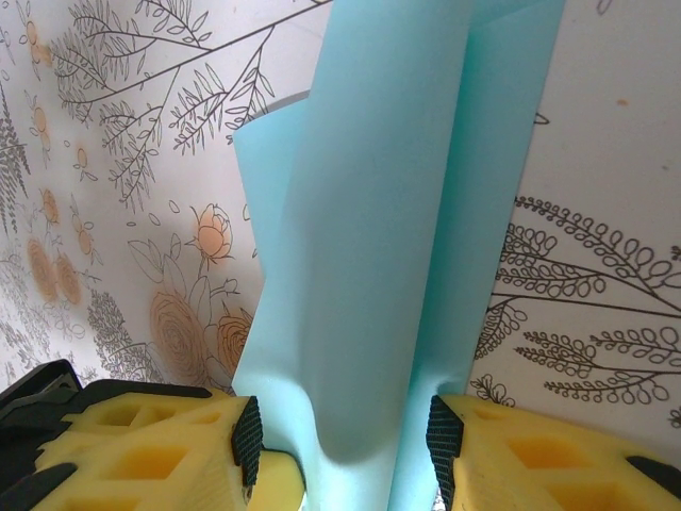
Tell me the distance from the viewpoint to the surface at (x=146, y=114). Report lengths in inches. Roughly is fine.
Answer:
I'd say 5 inches.
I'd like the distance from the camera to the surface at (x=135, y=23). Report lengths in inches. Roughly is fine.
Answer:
About 5 inches from the camera.
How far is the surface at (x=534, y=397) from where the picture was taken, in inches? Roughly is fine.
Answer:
Approximately 3 inches.
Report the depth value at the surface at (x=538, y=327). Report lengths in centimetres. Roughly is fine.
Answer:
Around 7 centimetres.
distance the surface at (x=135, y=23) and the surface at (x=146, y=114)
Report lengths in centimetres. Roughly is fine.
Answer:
The distance is about 3 centimetres.
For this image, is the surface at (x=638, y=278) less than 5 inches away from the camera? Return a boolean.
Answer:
True
